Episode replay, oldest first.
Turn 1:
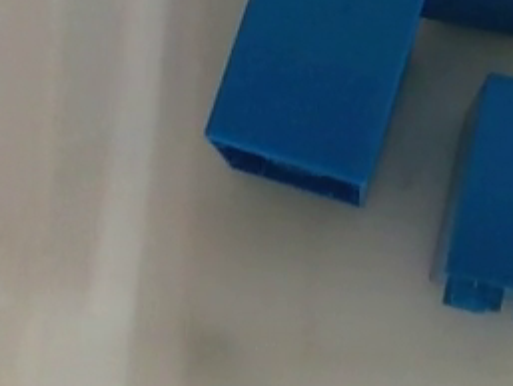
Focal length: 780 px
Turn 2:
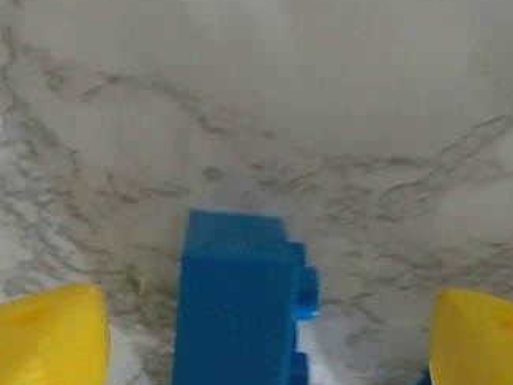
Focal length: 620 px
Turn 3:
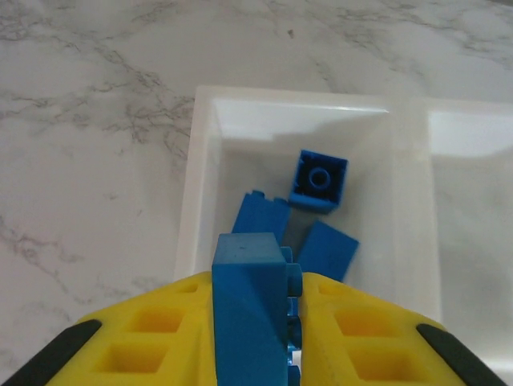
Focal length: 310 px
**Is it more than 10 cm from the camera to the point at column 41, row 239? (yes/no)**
Yes

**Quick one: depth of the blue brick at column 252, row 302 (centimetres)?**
8.3

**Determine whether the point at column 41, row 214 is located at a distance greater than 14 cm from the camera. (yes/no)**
Yes

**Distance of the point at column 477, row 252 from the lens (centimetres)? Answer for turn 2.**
13.8

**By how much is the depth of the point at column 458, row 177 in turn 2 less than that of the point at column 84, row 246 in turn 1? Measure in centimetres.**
4.8

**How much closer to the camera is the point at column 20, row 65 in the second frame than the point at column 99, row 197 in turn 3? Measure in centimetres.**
12.1

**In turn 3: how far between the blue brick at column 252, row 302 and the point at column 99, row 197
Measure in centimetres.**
20.4

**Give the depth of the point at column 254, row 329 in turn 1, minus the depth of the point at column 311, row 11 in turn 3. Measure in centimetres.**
-11.1

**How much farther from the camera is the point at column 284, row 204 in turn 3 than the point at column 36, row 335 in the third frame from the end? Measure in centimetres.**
3.0

